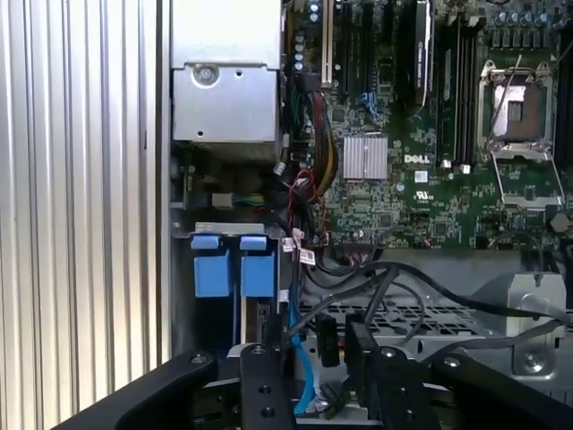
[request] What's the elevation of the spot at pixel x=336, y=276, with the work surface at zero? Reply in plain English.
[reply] Measured up from the work surface, the spot at pixel x=336, y=276 is at 1.7 cm.
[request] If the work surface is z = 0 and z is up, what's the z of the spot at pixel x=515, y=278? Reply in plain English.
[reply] Measured up from the work surface, the spot at pixel x=515, y=278 is at 9.3 cm.
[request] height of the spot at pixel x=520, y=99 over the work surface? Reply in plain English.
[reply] The spot at pixel x=520, y=99 is 2.1 cm above the work surface.
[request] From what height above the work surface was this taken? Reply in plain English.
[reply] The lens's height over the work surface is 37.6 cm.
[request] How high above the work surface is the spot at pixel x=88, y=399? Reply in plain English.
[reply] Relative to the work surface, the height of the spot at pixel x=88, y=399 is 0.0 cm.
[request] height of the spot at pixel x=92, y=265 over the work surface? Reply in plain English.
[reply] Relative to the work surface, the height of the spot at pixel x=92, y=265 is 0.0 cm.
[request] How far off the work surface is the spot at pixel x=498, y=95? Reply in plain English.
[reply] The spot at pixel x=498, y=95 is 2.1 cm above the work surface.
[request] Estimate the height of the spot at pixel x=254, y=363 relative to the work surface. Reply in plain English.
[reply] The spot at pixel x=254, y=363 is 27.1 cm above the work surface.
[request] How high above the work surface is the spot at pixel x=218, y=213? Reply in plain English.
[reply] Relative to the work surface, the height of the spot at pixel x=218, y=213 is 9.5 cm.
